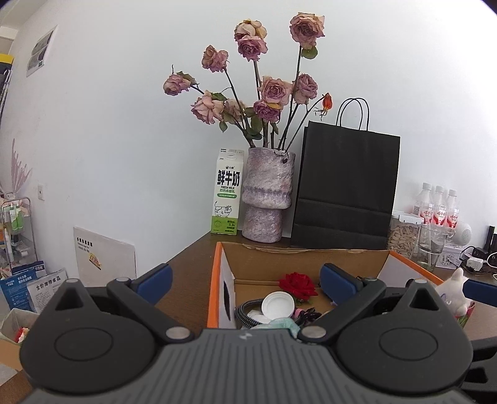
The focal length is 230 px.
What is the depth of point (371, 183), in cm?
51.9
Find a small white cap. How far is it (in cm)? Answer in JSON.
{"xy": [278, 305], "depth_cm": 26.7}
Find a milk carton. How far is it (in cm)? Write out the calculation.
Pixel: (230, 160)
Opposite edges: (224, 233), (231, 149)
Apparent size = sqrt((231 - 224)^2 + (233 - 149)^2) = 84 px
Real size ≈ 23.0 cm
Distance = focal length * real size / apparent size = 230 * 23.0 / 84 = 63.0 cm
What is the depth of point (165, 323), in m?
0.06
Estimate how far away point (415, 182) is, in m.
0.58
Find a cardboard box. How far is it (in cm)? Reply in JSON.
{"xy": [245, 272], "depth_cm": 36.8}
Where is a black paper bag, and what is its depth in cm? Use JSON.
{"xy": [345, 192], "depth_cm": 54.1}
